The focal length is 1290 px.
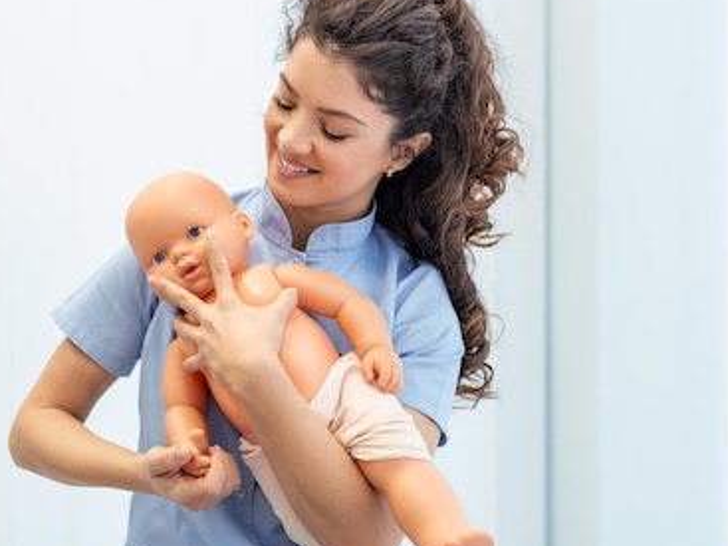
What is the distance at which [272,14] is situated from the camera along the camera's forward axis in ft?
9.71

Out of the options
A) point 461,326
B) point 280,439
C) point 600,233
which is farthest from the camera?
point 600,233

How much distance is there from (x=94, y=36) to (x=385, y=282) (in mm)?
1533

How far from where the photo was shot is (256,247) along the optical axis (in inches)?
63.5

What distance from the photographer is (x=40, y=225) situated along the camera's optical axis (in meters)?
2.88

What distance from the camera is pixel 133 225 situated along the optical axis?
150 centimetres

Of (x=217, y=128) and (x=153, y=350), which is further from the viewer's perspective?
(x=217, y=128)

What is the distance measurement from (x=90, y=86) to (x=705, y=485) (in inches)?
62.4

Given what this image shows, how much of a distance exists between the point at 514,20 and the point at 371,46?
1.64 meters

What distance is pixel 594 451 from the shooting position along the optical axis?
2.82 meters

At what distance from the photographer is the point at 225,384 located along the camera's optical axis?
4.52 ft

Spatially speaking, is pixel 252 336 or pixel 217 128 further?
pixel 217 128

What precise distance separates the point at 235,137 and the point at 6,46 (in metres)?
0.55

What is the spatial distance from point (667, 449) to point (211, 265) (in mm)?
1598

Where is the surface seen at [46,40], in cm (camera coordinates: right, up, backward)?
(-72, 52, -288)

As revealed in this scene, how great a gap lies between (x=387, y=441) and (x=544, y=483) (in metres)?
1.74

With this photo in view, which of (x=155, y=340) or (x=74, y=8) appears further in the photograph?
(x=74, y=8)

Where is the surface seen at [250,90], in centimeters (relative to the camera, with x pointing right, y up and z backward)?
(-26, 42, -296)

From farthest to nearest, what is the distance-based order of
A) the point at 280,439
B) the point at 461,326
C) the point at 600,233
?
the point at 600,233, the point at 461,326, the point at 280,439

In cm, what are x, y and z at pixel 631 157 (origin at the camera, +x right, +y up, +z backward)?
(56, 24, -277)

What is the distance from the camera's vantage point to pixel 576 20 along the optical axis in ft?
9.50

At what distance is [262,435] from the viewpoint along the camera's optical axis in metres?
1.36

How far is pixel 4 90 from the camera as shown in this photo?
2863mm
